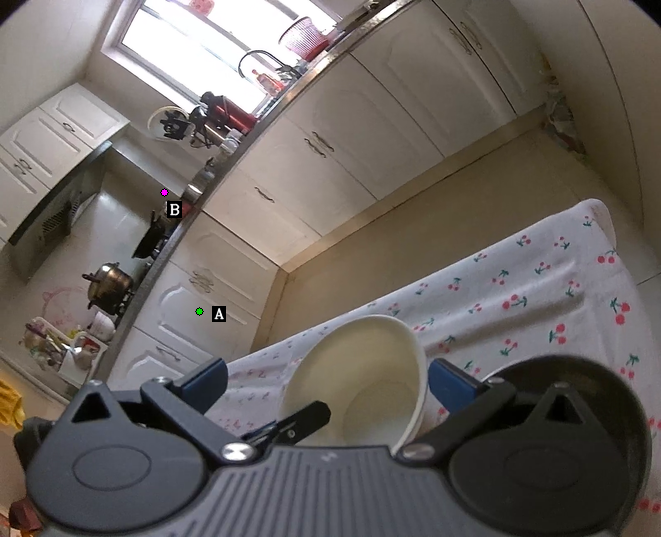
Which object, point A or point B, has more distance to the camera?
Point B sits farther back.
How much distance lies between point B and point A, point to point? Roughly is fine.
approx 0.9 m
